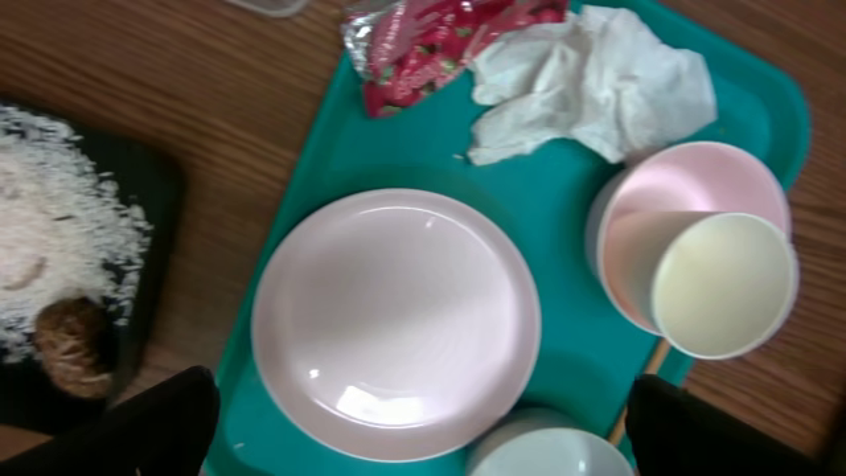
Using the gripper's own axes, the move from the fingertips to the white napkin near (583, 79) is 95 mm right, 45 mm up and 200 mm forward.
